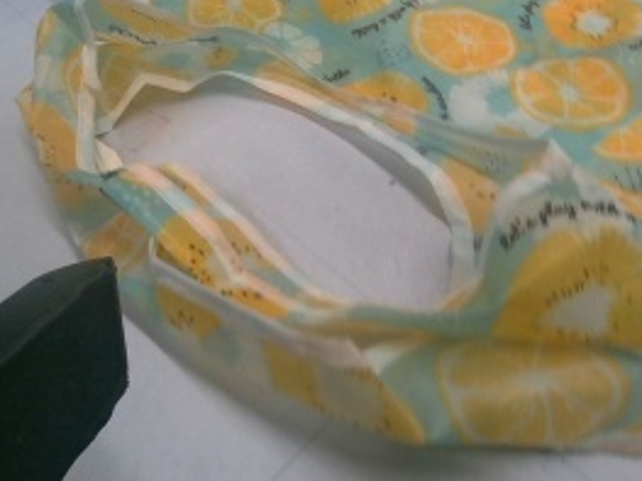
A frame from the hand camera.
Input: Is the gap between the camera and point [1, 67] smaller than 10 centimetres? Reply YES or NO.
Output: NO.
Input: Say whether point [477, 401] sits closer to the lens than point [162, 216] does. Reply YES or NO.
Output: YES.
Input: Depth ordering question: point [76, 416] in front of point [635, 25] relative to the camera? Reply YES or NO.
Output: YES.
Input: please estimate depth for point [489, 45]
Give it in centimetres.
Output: 25.3
